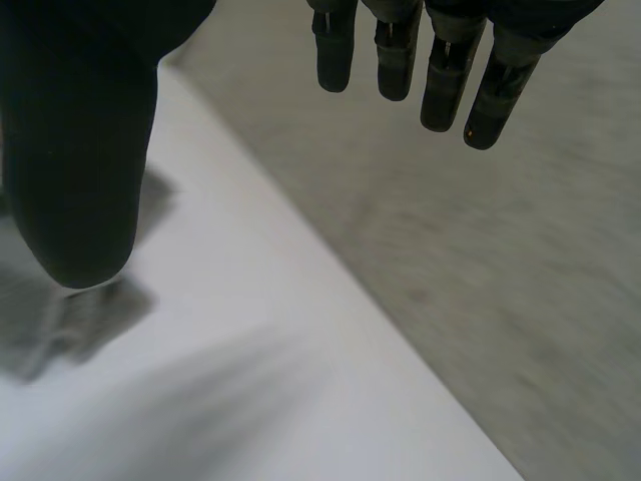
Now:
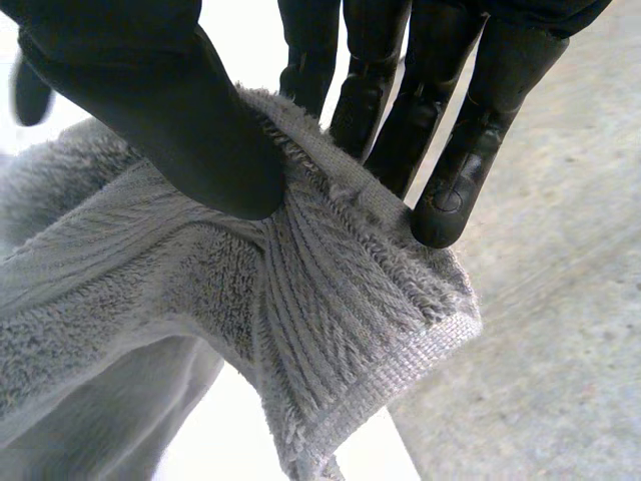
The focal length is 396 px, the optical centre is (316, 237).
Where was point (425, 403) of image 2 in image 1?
[361, 235]
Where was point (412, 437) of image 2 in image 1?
[356, 267]
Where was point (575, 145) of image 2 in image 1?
out of view
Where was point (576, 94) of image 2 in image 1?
out of view
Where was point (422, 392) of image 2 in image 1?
[357, 226]
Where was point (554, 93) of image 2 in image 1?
out of view
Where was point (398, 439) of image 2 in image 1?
[344, 272]
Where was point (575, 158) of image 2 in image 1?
out of view
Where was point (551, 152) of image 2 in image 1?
out of view
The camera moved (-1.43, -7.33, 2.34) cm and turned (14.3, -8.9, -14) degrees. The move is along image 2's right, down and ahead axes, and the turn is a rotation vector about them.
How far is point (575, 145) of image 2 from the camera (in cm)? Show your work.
Same point in image 1: out of view, so can't triangulate
Estimated depth ≈ 63.4 cm
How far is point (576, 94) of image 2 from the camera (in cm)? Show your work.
Same point in image 1: out of view, so can't triangulate
Estimated depth ≈ 65.6 cm
